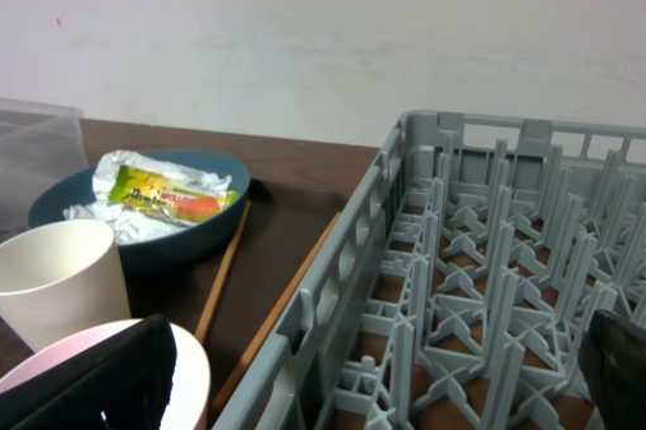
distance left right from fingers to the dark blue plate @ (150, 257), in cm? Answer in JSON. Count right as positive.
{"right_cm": -18.8}
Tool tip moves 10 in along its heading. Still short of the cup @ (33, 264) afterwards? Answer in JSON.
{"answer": false}
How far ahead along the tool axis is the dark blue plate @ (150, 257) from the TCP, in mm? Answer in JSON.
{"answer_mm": 222}
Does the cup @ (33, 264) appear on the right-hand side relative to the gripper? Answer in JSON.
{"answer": false}
